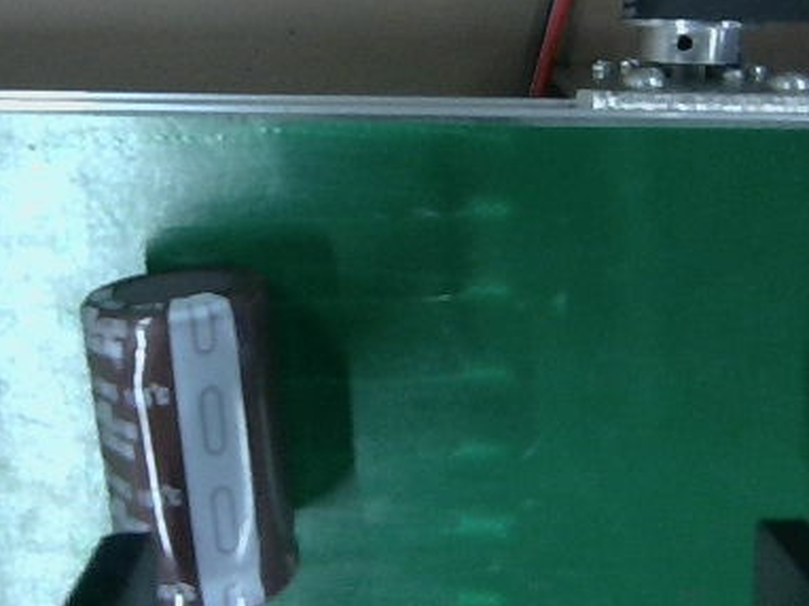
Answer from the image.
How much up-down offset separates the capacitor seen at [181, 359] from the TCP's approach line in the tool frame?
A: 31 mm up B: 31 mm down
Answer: A
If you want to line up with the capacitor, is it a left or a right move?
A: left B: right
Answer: A
